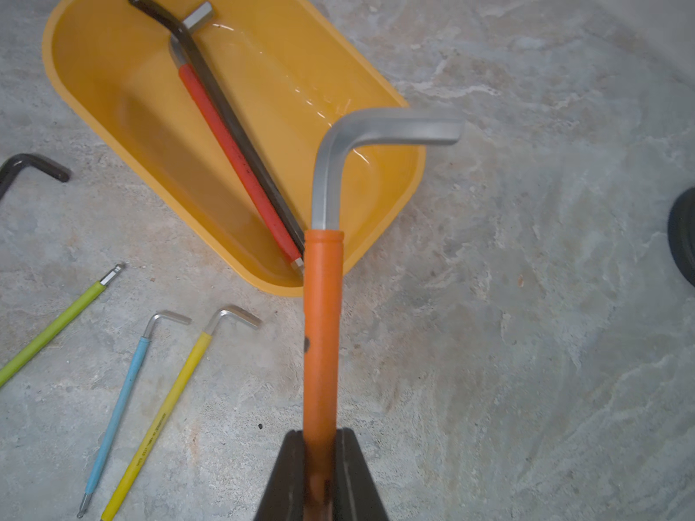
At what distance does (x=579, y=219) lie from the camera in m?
0.324

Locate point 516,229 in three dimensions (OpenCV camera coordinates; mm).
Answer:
(163, -28, 306)

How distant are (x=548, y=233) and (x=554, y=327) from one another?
3.36 inches

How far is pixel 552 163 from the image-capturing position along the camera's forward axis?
328 millimetres

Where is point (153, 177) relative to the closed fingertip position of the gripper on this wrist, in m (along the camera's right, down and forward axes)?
(-0.115, -0.103, 0.083)

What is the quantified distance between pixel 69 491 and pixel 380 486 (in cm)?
23.8

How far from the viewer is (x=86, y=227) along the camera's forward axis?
8.64 inches

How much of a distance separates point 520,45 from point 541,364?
312 mm

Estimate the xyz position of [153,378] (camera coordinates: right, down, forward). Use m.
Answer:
(-0.154, 0.087, 0.213)

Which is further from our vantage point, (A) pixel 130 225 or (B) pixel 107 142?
(A) pixel 130 225

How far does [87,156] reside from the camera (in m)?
0.228

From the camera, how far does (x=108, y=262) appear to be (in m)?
0.219

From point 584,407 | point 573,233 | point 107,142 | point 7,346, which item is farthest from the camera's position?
point 573,233

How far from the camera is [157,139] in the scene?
0.240 metres

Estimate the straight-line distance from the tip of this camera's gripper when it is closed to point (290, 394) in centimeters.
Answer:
15.5

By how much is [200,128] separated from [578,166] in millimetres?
379

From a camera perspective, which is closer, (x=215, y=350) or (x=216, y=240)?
(x=216, y=240)

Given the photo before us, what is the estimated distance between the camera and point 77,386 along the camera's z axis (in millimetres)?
201

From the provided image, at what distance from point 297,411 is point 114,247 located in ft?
0.641

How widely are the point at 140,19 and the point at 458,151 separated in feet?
0.960

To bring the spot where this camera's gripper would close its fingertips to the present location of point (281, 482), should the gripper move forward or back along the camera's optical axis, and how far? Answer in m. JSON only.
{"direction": "back", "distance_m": 0.028}

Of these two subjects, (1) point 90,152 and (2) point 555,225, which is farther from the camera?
(2) point 555,225

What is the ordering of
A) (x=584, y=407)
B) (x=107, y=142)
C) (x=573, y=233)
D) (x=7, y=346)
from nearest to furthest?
1. (x=107, y=142)
2. (x=7, y=346)
3. (x=584, y=407)
4. (x=573, y=233)

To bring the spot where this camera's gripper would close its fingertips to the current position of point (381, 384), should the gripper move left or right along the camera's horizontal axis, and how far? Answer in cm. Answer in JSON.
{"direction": "right", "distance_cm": 3.6}

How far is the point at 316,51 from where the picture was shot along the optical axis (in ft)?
0.770

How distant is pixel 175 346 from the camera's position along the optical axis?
0.221 m

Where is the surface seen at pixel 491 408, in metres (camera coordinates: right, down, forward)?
(0.127, 0.124, 0.272)
